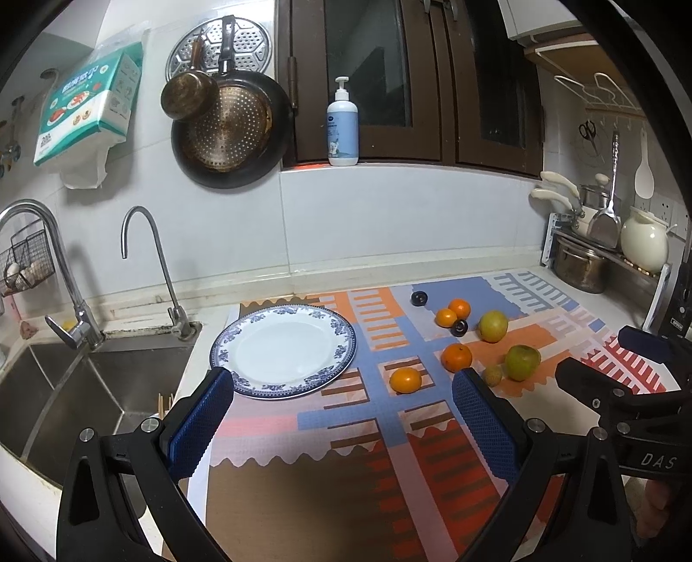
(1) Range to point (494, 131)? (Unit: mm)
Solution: 525 millimetres
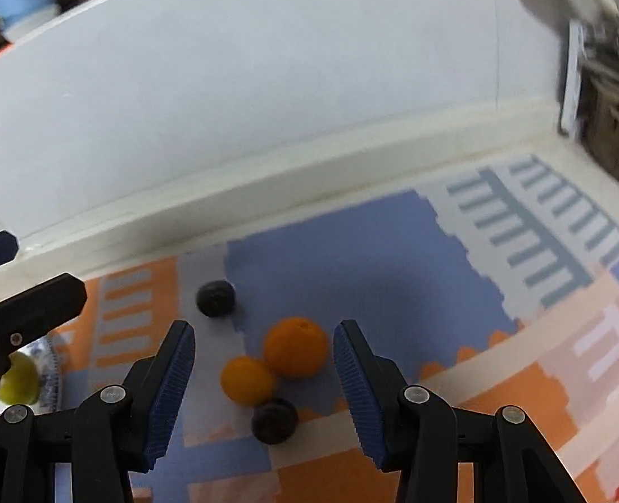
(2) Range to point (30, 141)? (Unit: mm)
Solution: 228 millimetres
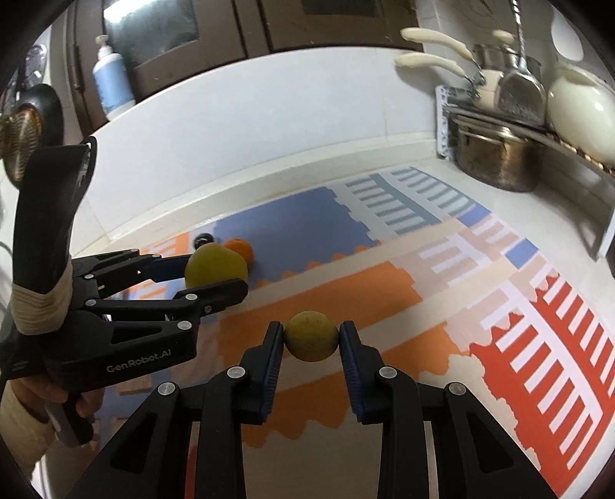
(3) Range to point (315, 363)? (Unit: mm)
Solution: 166 millimetres
